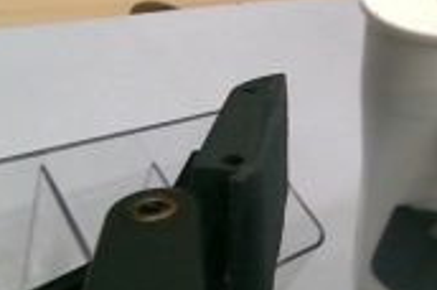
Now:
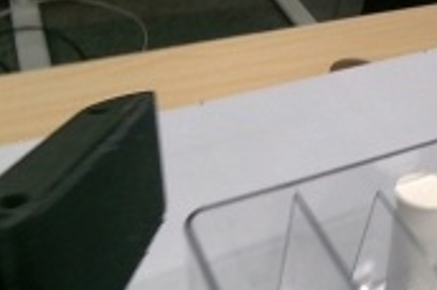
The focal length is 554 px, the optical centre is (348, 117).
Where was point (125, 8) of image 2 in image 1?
out of view
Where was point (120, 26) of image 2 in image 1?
out of view
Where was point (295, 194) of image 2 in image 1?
[42, 165]
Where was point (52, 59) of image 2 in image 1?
out of view
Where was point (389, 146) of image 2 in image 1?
[188, 104]
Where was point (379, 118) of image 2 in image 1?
[180, 72]
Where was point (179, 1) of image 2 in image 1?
out of view
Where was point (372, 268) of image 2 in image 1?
hidden
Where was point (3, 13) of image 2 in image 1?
out of view
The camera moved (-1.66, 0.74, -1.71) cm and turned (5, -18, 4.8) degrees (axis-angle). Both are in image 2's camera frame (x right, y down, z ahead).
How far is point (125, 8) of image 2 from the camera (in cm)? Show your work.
Match in image 1: out of view, so can't triangulate
Depth by eye ~ 164.1 cm
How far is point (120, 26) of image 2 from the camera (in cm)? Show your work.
Match in image 1: out of view, so can't triangulate
Depth by eye ~ 156.9 cm
